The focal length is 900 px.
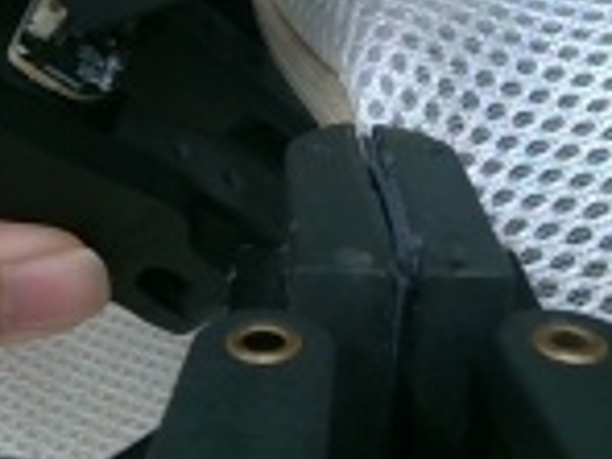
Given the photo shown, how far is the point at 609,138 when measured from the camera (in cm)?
14.6

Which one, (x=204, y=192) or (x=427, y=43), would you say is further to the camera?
(x=427, y=43)

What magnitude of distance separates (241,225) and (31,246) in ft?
0.104

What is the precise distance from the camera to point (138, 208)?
125mm

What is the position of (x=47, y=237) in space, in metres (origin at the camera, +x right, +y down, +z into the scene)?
(-0.036, 0.001, 0.124)

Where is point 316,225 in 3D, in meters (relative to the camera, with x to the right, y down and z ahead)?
(0.001, -0.001, 0.088)

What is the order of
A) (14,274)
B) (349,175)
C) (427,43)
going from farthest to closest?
(427,43) > (14,274) > (349,175)

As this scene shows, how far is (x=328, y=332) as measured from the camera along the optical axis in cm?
8.2

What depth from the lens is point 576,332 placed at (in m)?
0.076

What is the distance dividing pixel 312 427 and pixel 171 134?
0.078 meters

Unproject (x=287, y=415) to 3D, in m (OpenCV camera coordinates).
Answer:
(-0.001, 0.013, 0.066)

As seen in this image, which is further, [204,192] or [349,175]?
[204,192]

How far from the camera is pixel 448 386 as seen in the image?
83 millimetres

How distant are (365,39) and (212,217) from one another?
0.046 m

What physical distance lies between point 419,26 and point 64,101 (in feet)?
0.223

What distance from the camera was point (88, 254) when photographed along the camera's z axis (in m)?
0.127

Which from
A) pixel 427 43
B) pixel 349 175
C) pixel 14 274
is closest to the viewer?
pixel 349 175

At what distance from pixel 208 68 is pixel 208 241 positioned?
0.120 feet

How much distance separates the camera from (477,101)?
5.92 inches

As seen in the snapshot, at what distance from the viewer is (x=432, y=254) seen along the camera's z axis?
0.271 ft

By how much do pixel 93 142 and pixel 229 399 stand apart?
0.210 ft

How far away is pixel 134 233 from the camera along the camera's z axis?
128 mm

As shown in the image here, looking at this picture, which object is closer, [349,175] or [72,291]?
[349,175]
